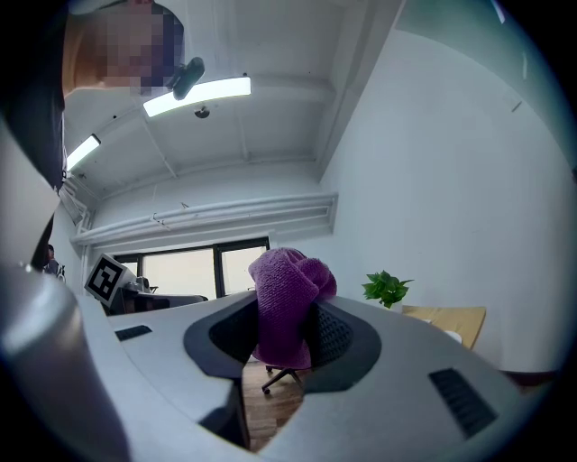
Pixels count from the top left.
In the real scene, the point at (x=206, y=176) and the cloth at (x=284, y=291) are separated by 109.8 in, point to point.
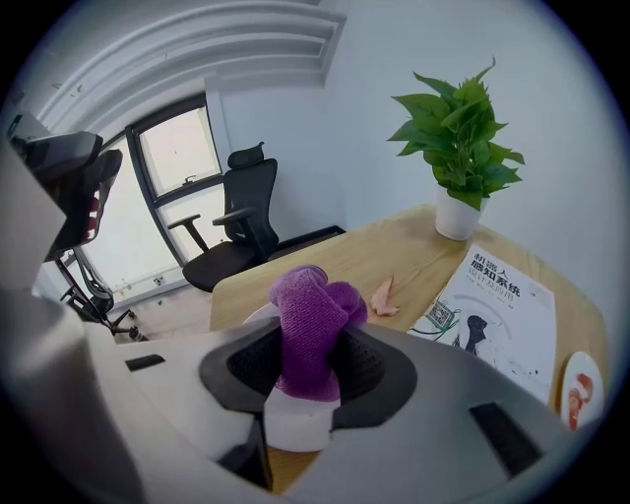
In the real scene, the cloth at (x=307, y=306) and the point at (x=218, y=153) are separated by 60.1 in, point to point.
